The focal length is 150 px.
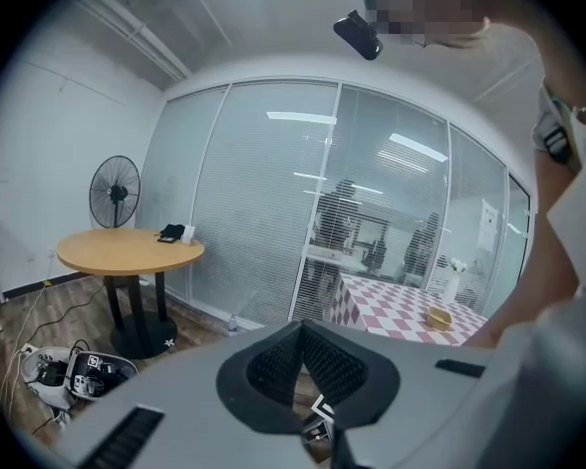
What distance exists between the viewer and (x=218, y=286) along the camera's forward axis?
1250 mm

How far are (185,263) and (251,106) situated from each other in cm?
140.2

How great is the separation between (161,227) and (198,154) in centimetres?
85.6

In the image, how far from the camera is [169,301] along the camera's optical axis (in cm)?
123.9

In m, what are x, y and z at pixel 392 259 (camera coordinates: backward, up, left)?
(-1.013, -0.189, -0.761)

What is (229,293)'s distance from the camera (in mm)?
1234

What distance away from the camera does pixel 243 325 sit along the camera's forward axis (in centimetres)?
121.1

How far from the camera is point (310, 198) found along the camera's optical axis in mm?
1084

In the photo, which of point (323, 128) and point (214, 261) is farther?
point (214, 261)

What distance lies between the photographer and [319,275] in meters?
1.101

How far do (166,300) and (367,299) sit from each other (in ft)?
6.024

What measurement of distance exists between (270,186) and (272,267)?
2.084ft

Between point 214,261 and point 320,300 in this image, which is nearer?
point 320,300

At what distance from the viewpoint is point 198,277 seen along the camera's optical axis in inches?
50.60

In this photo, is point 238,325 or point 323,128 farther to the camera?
point 238,325

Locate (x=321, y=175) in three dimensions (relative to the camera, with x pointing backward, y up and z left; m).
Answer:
(-1.062, 0.440, -0.206)

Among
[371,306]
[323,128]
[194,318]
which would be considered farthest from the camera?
[194,318]

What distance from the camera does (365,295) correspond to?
2.275ft

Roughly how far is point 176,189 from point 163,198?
22.5 cm

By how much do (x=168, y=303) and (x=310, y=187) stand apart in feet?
5.761

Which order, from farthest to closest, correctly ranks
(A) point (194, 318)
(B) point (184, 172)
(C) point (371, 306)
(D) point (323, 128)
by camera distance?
(B) point (184, 172) > (A) point (194, 318) > (D) point (323, 128) > (C) point (371, 306)

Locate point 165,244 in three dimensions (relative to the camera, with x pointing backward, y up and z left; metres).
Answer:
(-0.837, -0.059, 0.849)

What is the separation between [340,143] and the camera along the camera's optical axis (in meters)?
1.029
